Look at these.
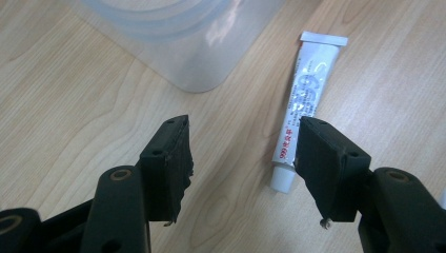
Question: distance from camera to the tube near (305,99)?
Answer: The z-distance from the camera to the tube near (305,99) is 0.166m.

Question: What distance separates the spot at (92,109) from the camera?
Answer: Looking through the camera, the spot at (92,109) is about 0.195m away.

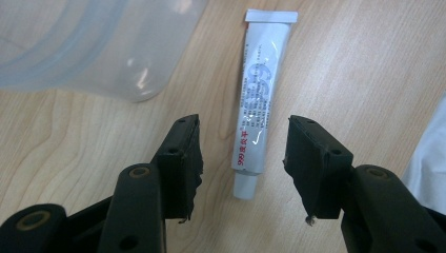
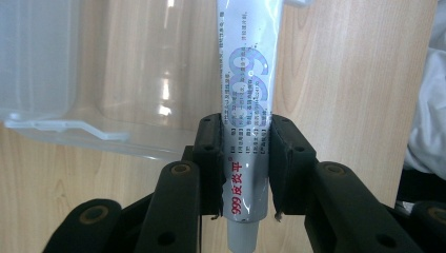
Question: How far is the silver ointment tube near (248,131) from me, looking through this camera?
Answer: The depth of the silver ointment tube near (248,131) is 0.095m.

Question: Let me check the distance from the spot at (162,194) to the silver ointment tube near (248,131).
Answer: The Euclidean distance from the spot at (162,194) to the silver ointment tube near (248,131) measures 0.045m.

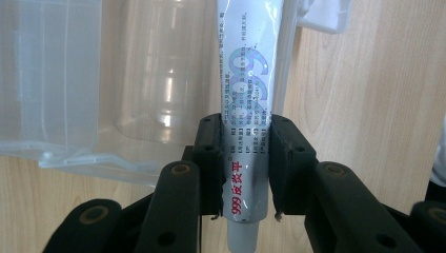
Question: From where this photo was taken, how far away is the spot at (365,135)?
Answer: The z-distance from the camera to the spot at (365,135) is 0.239m.

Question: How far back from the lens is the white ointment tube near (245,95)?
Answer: From the lens, the white ointment tube near (245,95) is about 0.092m away.

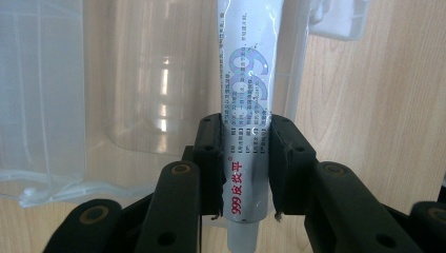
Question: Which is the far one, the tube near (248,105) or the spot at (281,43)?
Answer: Measured from the camera, the farther of the tube near (248,105) and the spot at (281,43) is the spot at (281,43).

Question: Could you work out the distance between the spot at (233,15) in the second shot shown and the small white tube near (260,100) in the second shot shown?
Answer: As the crow flies, the spot at (233,15) in the second shot shown to the small white tube near (260,100) in the second shot shown is 0.067m.

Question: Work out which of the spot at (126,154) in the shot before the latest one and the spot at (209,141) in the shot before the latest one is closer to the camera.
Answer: Out of the spot at (126,154) in the shot before the latest one and the spot at (209,141) in the shot before the latest one, closest to the camera is the spot at (209,141) in the shot before the latest one.

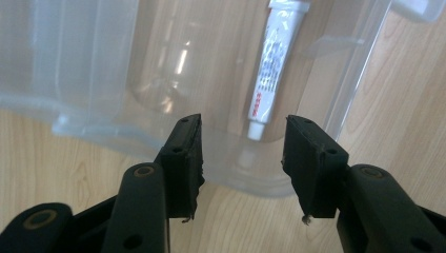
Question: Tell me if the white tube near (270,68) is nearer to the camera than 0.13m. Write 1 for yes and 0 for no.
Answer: 0

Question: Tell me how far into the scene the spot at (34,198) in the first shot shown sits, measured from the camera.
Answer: In camera coordinates, the spot at (34,198) in the first shot shown has a depth of 0.186m.

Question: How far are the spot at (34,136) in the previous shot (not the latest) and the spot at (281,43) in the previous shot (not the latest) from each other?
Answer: Straight-line distance, the spot at (34,136) in the previous shot (not the latest) to the spot at (281,43) in the previous shot (not the latest): 0.293m.

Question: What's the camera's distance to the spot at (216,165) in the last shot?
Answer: Along the camera's viewing axis, the spot at (216,165) in the last shot is 0.252m out.

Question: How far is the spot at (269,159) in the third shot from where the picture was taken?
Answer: As far as I can tell, the spot at (269,159) in the third shot is 0.098m from the camera.

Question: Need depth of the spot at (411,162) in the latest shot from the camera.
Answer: The camera is separated from the spot at (411,162) in the latest shot by 0.218m.

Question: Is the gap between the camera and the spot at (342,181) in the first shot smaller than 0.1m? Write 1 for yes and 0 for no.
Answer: 1

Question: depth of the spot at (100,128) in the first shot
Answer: Seen from the camera, the spot at (100,128) in the first shot lies at a depth of 0.192m.

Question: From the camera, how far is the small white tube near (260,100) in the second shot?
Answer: The estimated depth of the small white tube near (260,100) in the second shot from the camera is 0.147m.

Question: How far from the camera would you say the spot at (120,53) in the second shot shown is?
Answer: The range from the camera to the spot at (120,53) in the second shot shown is 0.167m.

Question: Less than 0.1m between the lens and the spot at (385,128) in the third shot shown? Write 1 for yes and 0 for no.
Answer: 0

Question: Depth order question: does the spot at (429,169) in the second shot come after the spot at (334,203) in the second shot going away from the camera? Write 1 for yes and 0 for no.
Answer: 1

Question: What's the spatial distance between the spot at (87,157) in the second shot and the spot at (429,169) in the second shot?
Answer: The distance of the spot at (87,157) in the second shot from the spot at (429,169) in the second shot is about 0.267m.

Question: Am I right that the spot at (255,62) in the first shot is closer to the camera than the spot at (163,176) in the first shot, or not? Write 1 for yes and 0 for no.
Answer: 0

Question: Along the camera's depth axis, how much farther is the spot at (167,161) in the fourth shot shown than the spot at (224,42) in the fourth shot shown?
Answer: From the camera, the spot at (167,161) in the fourth shot shown is more distant than the spot at (224,42) in the fourth shot shown by 0.186m.

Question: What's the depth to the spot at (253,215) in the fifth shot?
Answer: The spot at (253,215) in the fifth shot has a depth from the camera of 0.102m.

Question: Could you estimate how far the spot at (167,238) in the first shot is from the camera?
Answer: The picture puts the spot at (167,238) in the first shot at a depth of 0.172m.

